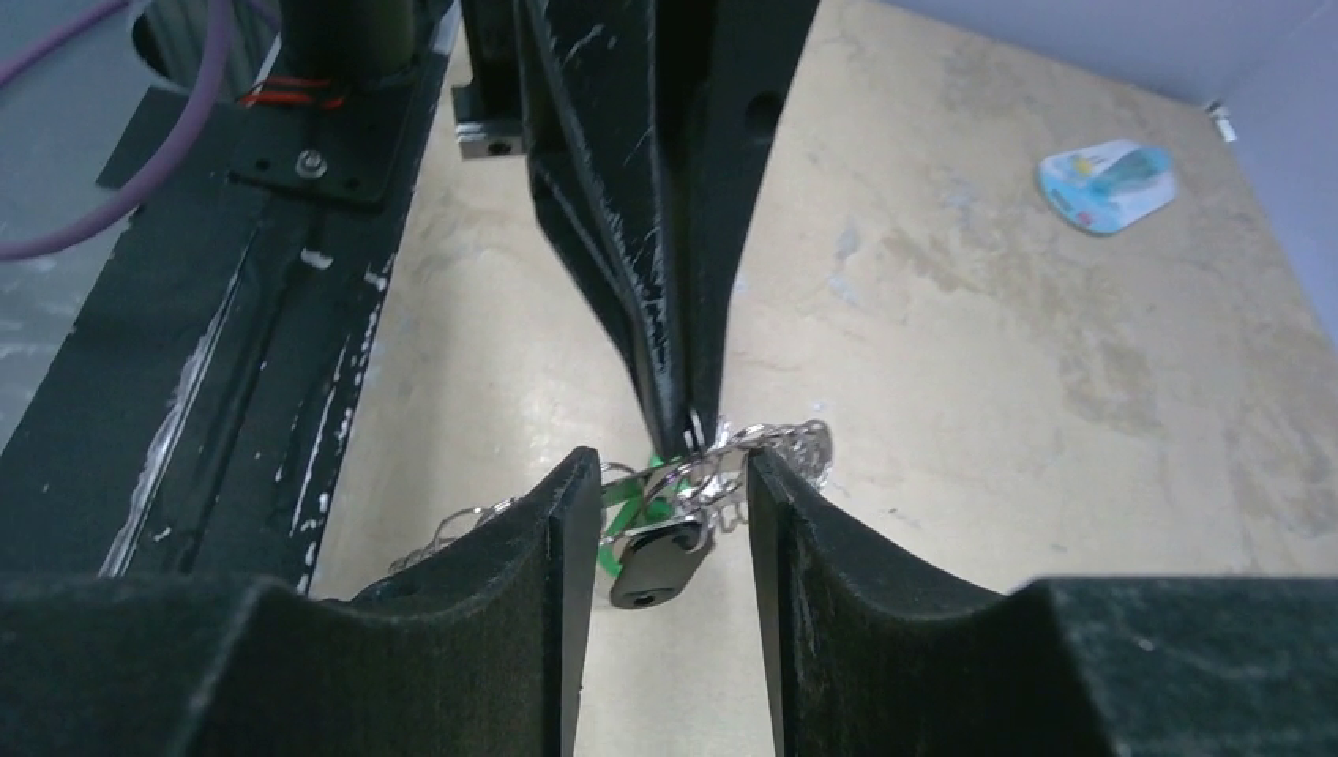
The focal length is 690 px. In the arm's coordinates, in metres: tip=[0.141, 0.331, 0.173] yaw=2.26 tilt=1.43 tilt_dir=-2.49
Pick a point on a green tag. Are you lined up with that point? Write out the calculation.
Green tag: pixel (631, 507)
Spot straight below the gripper: (648, 497)
Error right in the picture ≈ -0.003 m
Error up in the picture ≈ -0.001 m
Picture right, in the arm's axes = (cos(yaw), sin(yaw)) = (cos(2.26), sin(2.26)) = (-0.636, 0.772)
Picture up, in the arm's axes = (-sin(yaw), cos(yaw)) = (-0.772, -0.636)
Move = error right × picture right + error up × picture up = -0.003 × (-0.636, 0.772) + (-0.001) × (-0.772, -0.636) = (0.003, -0.002) m
New position = tip + move = (0.141, 0.331) + (0.003, -0.002) = (0.144, 0.329) m
Distance to move = √(0.003² + (-0.002)²) = 0.004 m
Lined up (within 0.02 m)? 0.004 < 0.02, so yes
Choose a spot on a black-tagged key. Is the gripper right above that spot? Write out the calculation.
Black-tagged key: pixel (654, 568)
Spot straight below the gripper: (648, 497)
Error right in the picture ≈ 0.006 m
Error up in the picture ≈ -0.013 m
Picture right, in the arm's axes = (cos(yaw), sin(yaw)) = (cos(2.26), sin(2.26)) = (-0.636, 0.772)
Picture up, in the arm's axes = (-sin(yaw), cos(yaw)) = (-0.772, -0.636)
Move = error right × picture right + error up × picture up = 0.006 × (-0.636, 0.772) + (-0.013) × (-0.772, -0.636) = (0.006, 0.013) m
New position = tip + move = (0.141, 0.331) + (0.006, 0.013) = (0.147, 0.344) m
Distance to move = √(0.006² + 0.013²) = 0.014 m
Lined up (within 0.02 m)? 0.014 < 0.02, so yes
